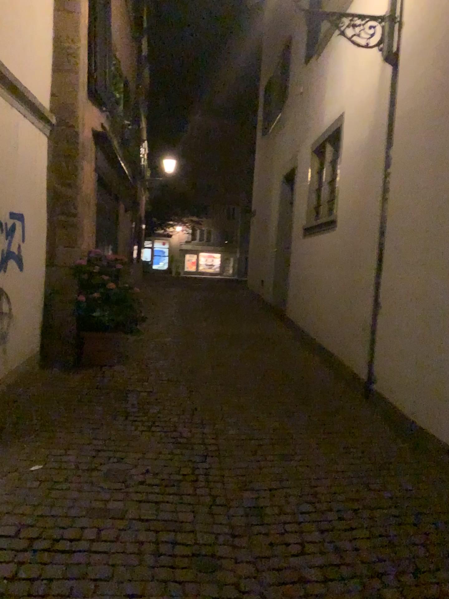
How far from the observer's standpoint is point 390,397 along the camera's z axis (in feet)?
14.4

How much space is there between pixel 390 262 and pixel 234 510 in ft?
8.24

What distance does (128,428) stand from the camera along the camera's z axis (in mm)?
4027

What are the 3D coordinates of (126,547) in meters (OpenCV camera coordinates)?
(-0.49, 1.29, 2.53)

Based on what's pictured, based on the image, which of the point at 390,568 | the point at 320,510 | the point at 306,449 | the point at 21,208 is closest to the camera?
the point at 390,568

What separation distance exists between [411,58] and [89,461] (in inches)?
156

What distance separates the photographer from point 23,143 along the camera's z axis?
4.51m

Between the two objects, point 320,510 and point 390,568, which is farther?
point 320,510

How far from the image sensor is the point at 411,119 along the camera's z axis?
4062 millimetres

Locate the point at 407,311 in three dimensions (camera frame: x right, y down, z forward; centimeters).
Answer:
(152, 15, 414)

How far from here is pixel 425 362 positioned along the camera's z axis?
12.5 feet

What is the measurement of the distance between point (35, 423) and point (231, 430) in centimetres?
156

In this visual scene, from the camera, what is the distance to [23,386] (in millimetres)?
4695

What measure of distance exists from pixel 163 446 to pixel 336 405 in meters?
1.86

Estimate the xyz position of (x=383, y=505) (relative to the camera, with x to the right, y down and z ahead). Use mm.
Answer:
(966, 1282, 3008)

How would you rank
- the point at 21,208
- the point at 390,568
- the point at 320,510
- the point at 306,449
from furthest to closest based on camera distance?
the point at 21,208, the point at 306,449, the point at 320,510, the point at 390,568

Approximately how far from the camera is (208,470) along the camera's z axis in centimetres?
341

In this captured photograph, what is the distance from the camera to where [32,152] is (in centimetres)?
461

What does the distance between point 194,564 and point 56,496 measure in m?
0.97

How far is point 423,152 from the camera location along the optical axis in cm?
403

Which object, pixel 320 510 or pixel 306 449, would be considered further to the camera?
pixel 306 449

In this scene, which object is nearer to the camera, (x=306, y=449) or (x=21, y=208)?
(x=306, y=449)

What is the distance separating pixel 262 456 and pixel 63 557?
165 centimetres
